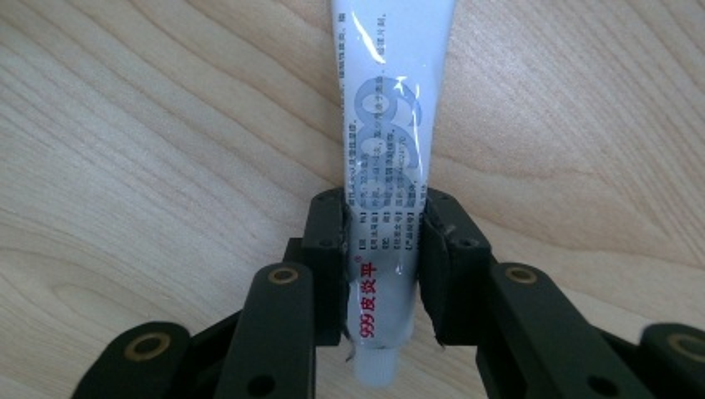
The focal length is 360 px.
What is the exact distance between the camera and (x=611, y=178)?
0.105 metres

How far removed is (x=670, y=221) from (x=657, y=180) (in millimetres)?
16

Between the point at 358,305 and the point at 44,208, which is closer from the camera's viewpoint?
the point at 358,305

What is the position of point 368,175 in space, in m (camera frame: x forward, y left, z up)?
(0.076, -0.003, 0.005)

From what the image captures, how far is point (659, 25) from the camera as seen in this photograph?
0.091 metres

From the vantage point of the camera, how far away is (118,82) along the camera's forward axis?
0.094m

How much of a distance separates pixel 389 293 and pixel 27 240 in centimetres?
11.1

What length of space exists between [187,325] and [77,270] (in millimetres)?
38

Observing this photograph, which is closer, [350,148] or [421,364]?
[350,148]

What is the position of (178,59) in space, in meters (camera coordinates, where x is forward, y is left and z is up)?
(0.092, 0.044, 0.036)

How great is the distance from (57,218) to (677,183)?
0.184m

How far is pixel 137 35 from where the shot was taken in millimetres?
90

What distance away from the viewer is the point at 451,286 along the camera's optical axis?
0.073m

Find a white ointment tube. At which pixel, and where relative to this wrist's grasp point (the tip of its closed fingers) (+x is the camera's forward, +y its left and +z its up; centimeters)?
(384, 167), offset (-3.7, 0.2, 1.3)

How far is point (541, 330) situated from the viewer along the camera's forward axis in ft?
0.185

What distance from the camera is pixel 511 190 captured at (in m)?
0.106

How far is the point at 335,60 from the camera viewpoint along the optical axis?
9.3cm

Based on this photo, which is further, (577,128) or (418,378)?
(418,378)
